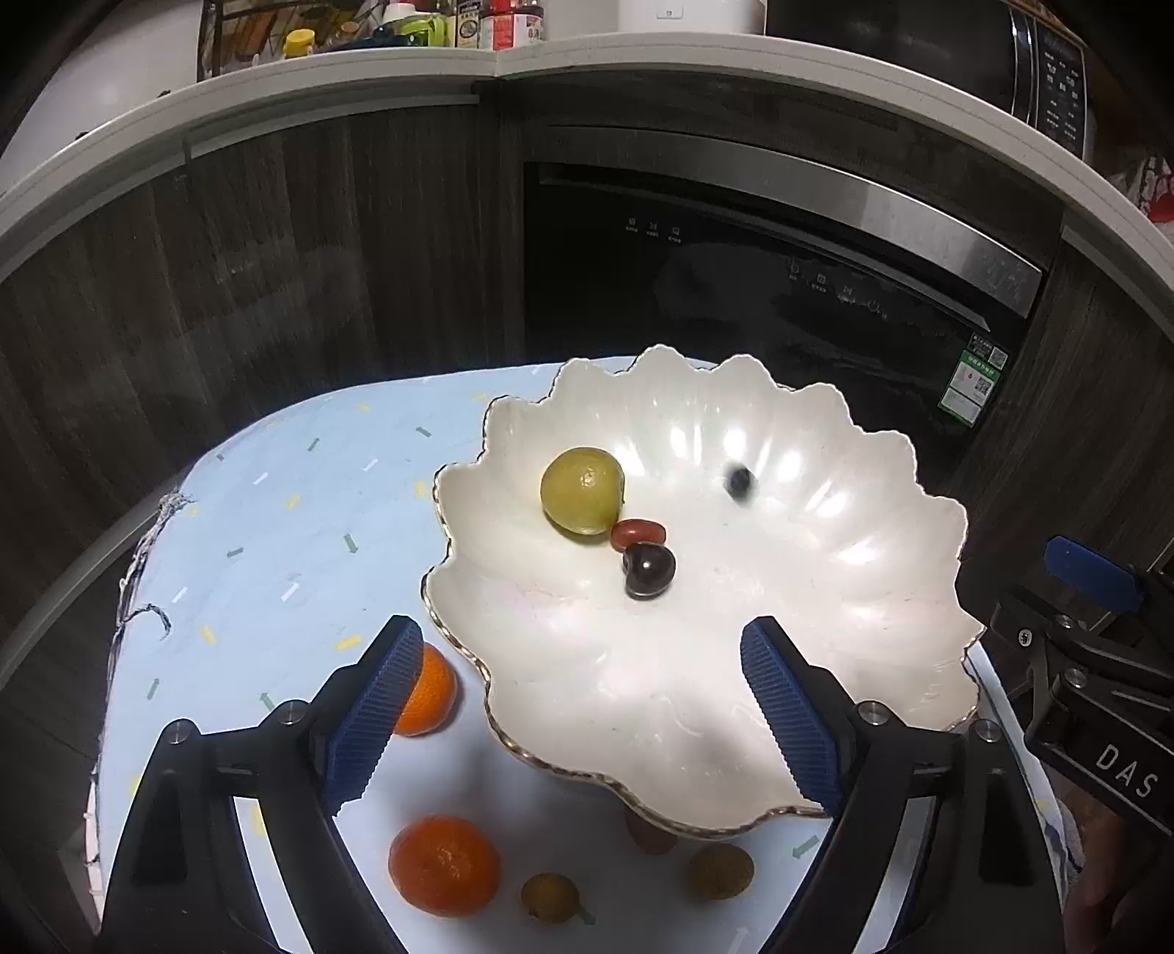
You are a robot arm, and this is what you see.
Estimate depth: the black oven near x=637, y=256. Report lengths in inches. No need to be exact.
18 in
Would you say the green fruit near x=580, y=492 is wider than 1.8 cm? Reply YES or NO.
YES
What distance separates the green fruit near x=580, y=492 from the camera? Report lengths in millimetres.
232 mm
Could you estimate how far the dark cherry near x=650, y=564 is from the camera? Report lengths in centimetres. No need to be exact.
22 cm
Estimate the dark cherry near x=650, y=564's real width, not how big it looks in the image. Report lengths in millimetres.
25 mm
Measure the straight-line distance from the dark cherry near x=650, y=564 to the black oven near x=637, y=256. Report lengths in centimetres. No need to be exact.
39 cm
